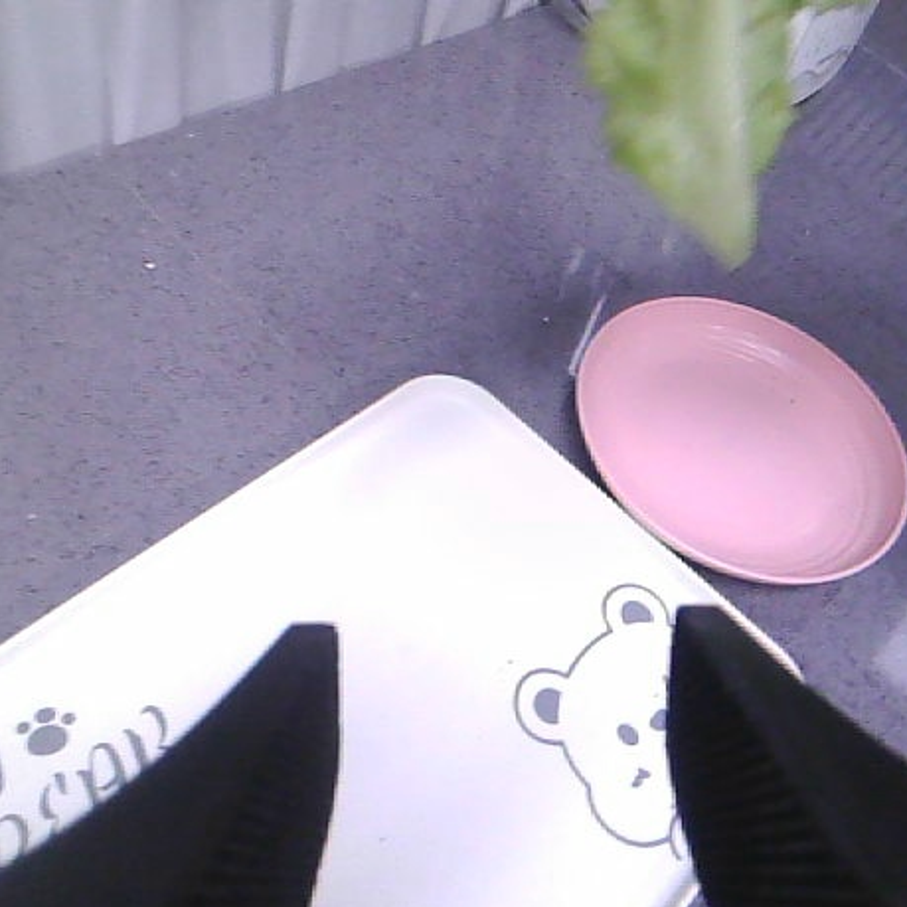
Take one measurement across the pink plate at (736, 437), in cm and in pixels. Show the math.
True size ≈ 19.8 cm
Edge pixels: (592, 342), (893, 542)
Size in pixels = √((893 - 592)² + (542 - 342)²) = 361 px
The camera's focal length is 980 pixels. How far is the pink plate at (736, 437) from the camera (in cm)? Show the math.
Distance from the camera = focal length × true size / size in pixels = 980 × 19.8 / 361 = 53.8 cm
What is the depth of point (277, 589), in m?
0.457
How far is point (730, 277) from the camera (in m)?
0.679
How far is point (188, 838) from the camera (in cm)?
7.2
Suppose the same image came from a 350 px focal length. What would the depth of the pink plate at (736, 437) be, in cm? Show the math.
Distance from the camera = focal length × true size / size in pixels = 350 × 19.8 / 361 = 19.2 cm
